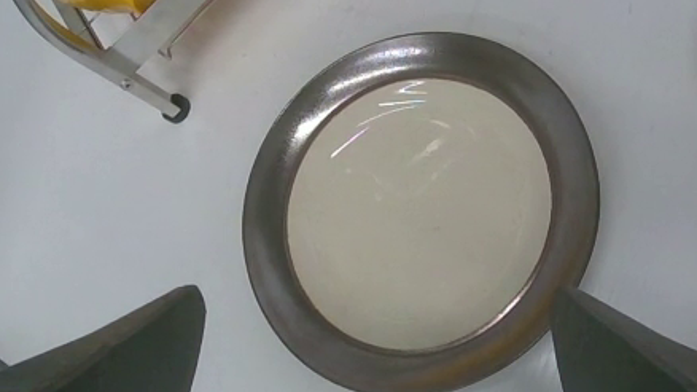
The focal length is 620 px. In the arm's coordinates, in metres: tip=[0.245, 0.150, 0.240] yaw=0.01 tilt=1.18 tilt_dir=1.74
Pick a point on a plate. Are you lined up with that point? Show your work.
Plate: at (420, 214)
Where the gripper would land if lowered straight down: (515, 361)
Offset right in the image ≈ -0.058 m
Offset up in the image ≈ 0.096 m
Image right, in the arm's axes = (cos(yaw), sin(yaw)) = (cos(0.01), sin(0.01)) = (1.000, 0.010)
Image up, in the arm's axes = (-sin(yaw), cos(yaw)) = (-0.010, 1.000)
Move = offset right × image right + offset up × image up = -0.058 × (1.000, 0.010) + 0.096 × (-0.010, 1.000) = (-0.059, 0.095) m
Goal = tip + move = (0.245, 0.150) + (-0.059, 0.095) = (0.186, 0.245) m
Distance to move = √((-0.059)² + 0.095²) = 0.112 m
Lined up (within 0.02 m)? 0.112 ≥ 0.02, so no
